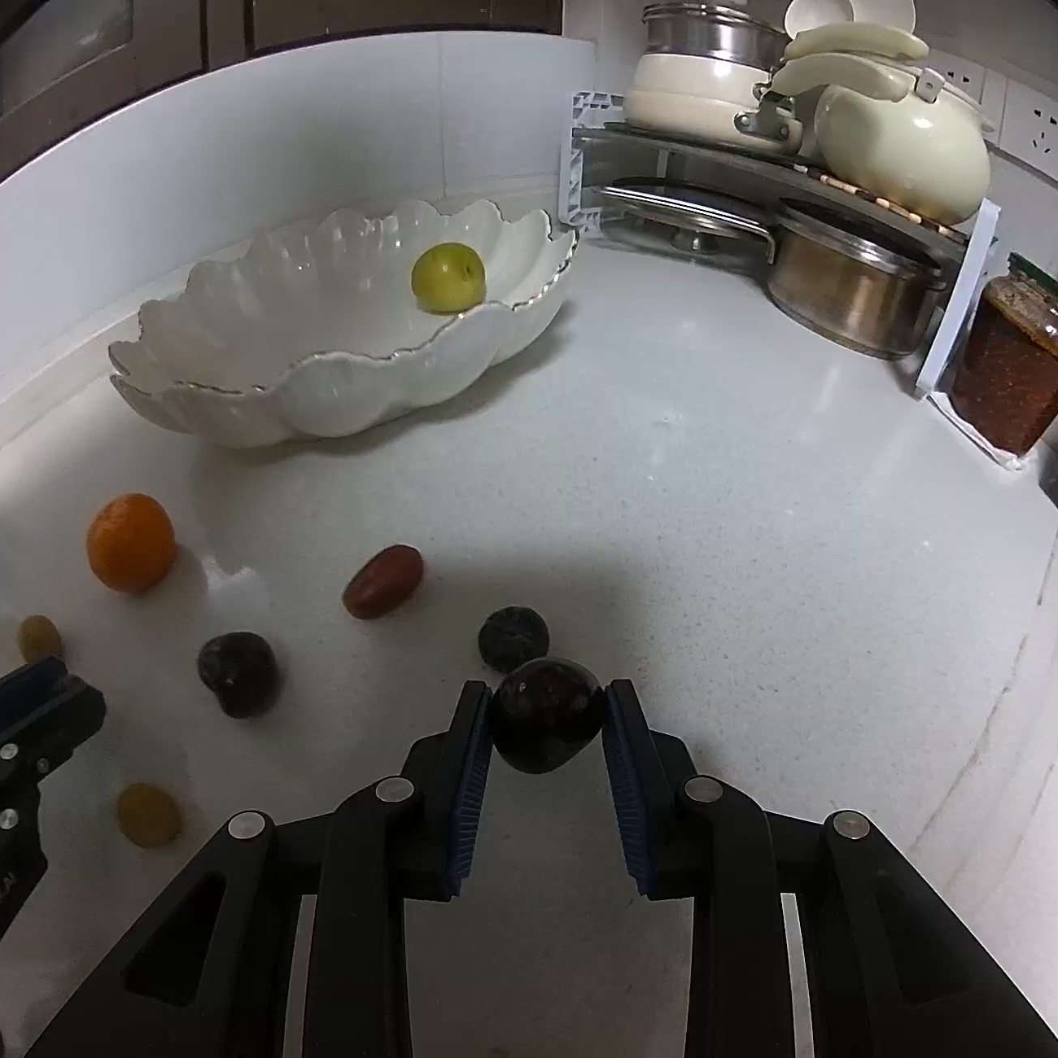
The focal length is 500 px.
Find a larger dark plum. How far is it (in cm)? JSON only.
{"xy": [546, 710], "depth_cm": 10.5}
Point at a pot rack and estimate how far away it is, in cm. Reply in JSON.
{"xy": [601, 148], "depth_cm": 39.6}
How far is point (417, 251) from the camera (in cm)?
32.1
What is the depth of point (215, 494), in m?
0.21
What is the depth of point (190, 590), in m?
0.17
